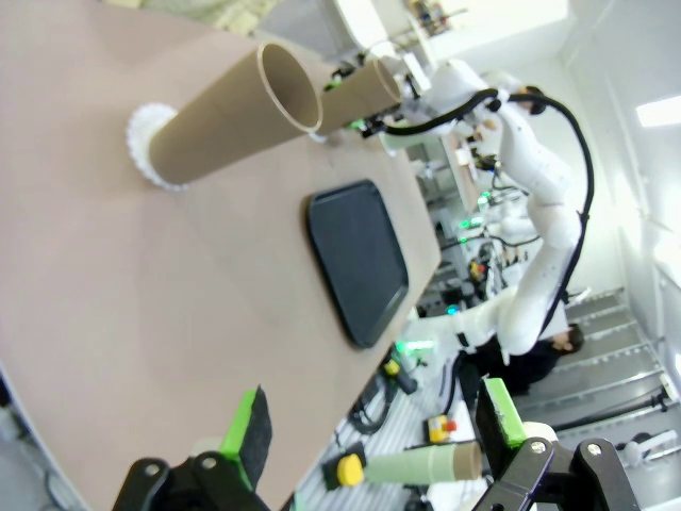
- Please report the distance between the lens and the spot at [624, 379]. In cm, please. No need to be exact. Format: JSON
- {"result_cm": 329}
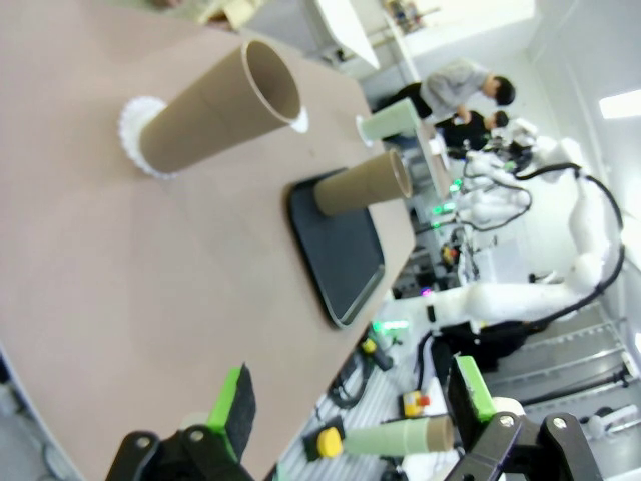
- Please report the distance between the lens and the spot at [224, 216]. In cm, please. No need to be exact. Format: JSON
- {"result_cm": 44}
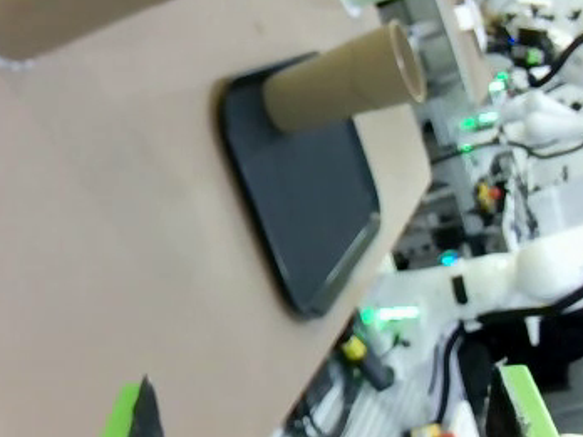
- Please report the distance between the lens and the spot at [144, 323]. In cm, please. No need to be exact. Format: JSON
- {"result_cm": 42}
